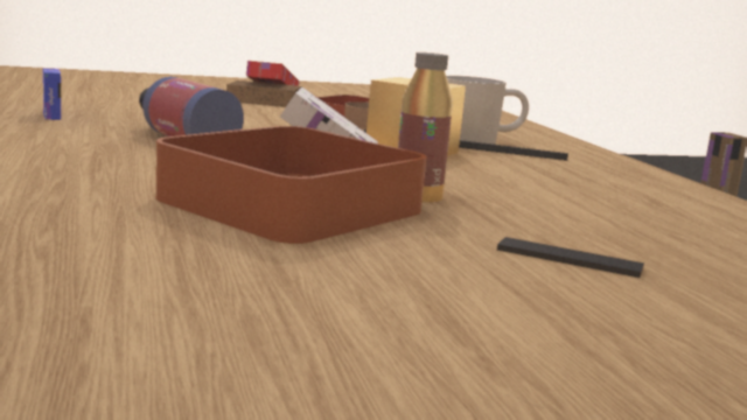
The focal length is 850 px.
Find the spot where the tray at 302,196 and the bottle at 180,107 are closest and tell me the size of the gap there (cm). 11.9 centimetres
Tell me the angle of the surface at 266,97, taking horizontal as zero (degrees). 90°
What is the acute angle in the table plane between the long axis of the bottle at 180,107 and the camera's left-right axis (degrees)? 48°
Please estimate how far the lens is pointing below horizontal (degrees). 15°
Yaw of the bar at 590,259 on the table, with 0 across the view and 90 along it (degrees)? 23°
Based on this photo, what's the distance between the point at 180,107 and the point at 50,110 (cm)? 21.2 centimetres
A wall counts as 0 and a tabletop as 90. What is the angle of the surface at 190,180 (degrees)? 0°
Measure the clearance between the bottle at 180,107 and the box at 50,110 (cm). 9.6 centimetres
